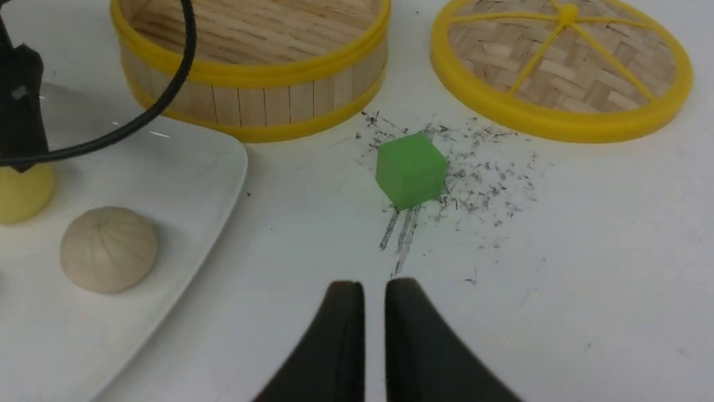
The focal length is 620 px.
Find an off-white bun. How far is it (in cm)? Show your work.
Pixel: (110, 242)
Opposite edges: (100, 292), (117, 207)
Span in pixels = sqrt((117 - 100)^2 + (292 - 207)^2) = 87 px
True span: about 4.8 cm
Distance = focal length * true span / span in pixels = 620 * 4.8 / 87 = 34.2 cm
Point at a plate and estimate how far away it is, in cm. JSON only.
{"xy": [37, 340], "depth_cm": 34.2}
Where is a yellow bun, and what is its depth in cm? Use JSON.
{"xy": [3, 195], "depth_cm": 38.0}
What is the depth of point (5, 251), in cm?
38.5
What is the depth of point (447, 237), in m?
0.409
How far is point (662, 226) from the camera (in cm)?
42.3
